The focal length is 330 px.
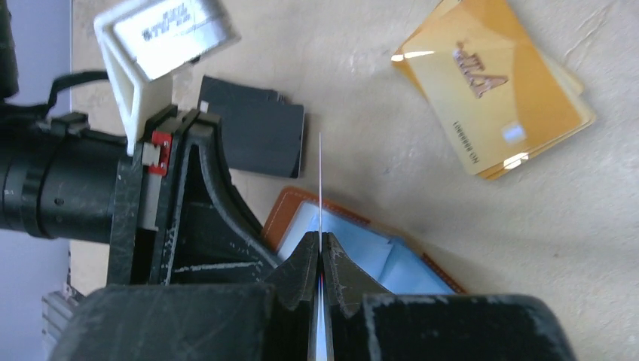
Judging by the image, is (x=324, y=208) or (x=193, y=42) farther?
(x=324, y=208)

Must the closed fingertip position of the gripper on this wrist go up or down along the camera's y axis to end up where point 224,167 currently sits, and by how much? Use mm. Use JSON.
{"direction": "up", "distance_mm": 37}

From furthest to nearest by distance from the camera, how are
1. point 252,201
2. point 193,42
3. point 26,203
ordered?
1. point 252,201
2. point 26,203
3. point 193,42

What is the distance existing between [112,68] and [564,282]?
22.5 cm

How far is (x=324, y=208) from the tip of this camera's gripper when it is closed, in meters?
0.049

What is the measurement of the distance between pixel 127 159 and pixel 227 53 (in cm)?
19.0

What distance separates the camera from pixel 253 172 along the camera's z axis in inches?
11.02

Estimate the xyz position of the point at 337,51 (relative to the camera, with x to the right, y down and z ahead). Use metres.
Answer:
(0.009, -0.094, 0.230)

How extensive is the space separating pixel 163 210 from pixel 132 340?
134 millimetres

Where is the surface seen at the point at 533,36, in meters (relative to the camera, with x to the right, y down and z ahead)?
(0.107, -0.077, 0.166)

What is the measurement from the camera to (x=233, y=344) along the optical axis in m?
0.030

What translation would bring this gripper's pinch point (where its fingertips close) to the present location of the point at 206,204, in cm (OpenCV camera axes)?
(-6.0, -1.6, 2.1)

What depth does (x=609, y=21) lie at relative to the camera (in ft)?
0.492

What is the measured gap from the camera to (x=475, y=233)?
0.607 ft

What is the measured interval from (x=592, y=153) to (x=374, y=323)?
17.7cm

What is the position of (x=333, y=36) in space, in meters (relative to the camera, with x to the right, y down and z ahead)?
(0.006, -0.106, 0.232)

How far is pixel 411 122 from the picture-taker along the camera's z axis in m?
0.203

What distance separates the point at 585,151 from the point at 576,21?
6.3 cm

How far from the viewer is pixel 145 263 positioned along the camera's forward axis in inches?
6.41

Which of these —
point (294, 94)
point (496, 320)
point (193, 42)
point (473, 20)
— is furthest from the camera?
point (294, 94)

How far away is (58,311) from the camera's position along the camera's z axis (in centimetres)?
54.0

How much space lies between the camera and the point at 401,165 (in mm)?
208

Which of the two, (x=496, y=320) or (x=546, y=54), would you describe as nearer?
(x=496, y=320)

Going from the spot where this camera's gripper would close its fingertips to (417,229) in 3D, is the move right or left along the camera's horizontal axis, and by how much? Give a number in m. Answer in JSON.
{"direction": "right", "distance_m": 0.059}

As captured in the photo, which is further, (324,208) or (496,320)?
(324,208)

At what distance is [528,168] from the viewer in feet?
0.556
